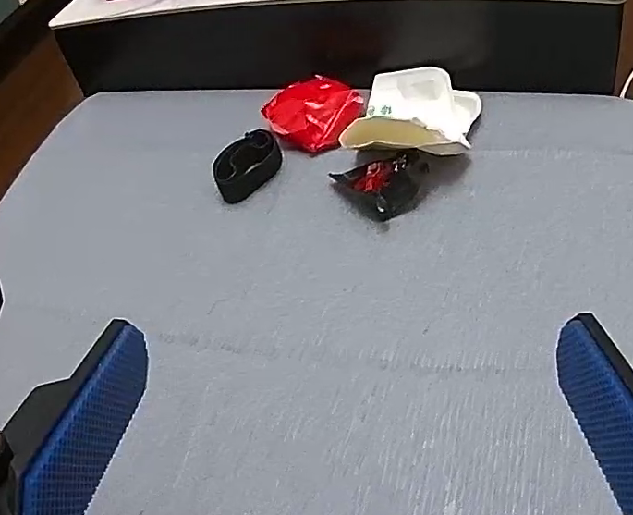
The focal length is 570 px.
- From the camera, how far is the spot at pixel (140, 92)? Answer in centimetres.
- The spot at pixel (140, 92) sits about 58.6 centimetres away.
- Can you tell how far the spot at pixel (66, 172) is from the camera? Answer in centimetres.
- That's 52.7 centimetres.
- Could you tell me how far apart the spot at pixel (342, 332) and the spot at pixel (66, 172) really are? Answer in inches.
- Looks like 13.4 inches.
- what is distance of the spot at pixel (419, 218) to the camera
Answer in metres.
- That's 0.402 metres.
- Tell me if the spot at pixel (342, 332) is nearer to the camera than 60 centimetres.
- Yes.
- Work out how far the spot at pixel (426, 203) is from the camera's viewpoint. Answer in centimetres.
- Approximately 40.8 centimetres.
